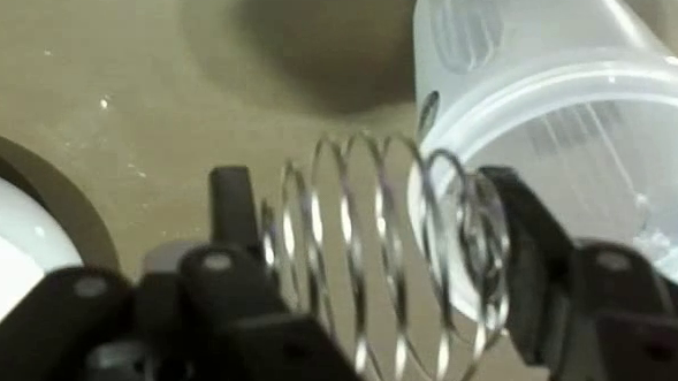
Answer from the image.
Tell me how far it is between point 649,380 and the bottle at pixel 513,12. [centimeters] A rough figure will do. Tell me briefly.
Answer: The distance separating point 649,380 and the bottle at pixel 513,12 is roughly 19 cm.
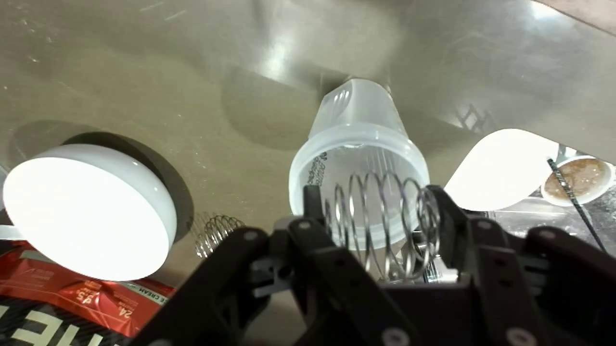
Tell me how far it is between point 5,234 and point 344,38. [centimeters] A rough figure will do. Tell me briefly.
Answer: The distance separating point 5,234 and point 344,38 is roughly 38 cm.
